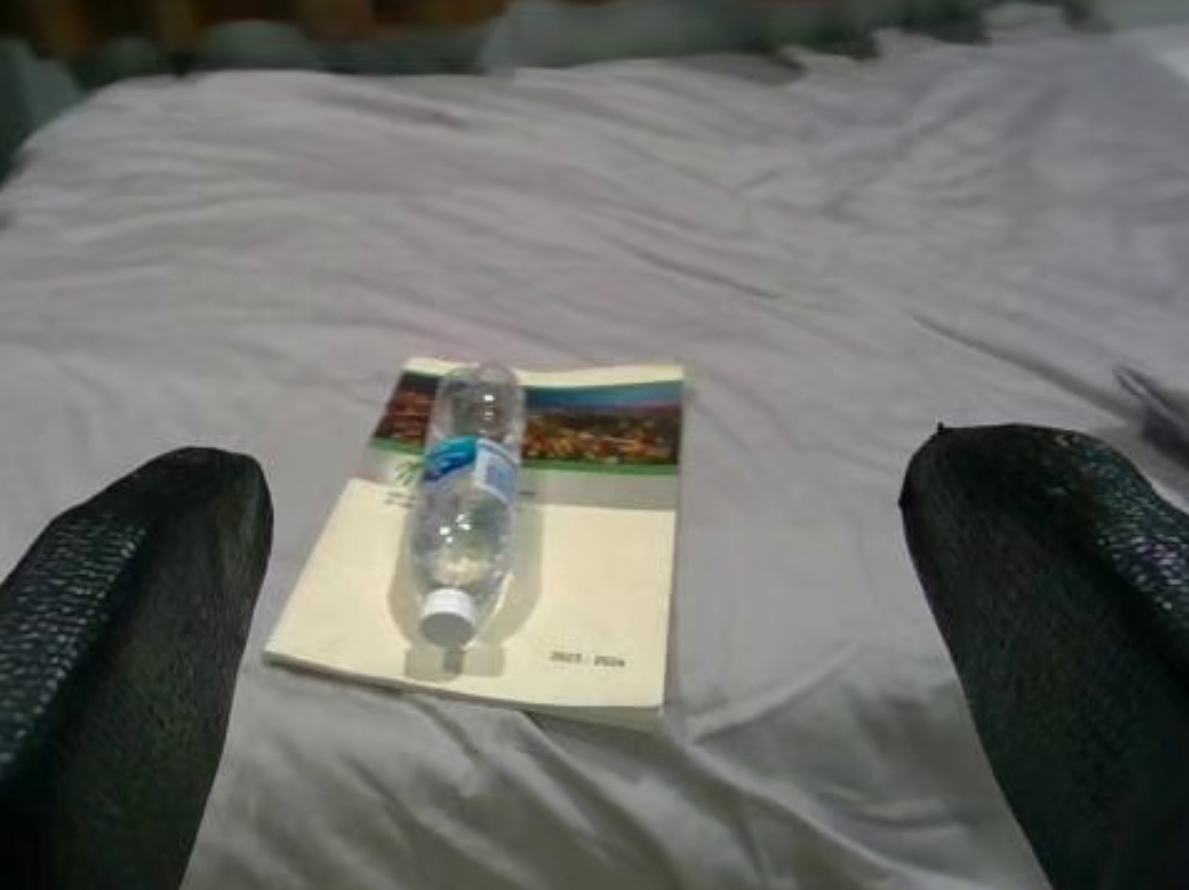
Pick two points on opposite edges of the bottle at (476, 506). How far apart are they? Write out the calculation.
Real size ≈ 5.1 cm
Edge pixels: (416, 500), (512, 510)
Size in pixels = √((512 - 416)² + (510 - 500)²) = 97 px
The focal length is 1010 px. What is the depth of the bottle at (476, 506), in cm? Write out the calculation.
Depth = focal length · real size / size in pixels = 1010 · 5.1 / 97 = 53.1 cm
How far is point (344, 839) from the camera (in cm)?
45.6
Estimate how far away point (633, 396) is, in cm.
66.8
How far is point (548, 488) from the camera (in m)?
0.597
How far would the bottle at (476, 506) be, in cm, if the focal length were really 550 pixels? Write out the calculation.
Depth = focal length · real size / size in pixels = 550 · 5.1 / 97 = 28.9 cm
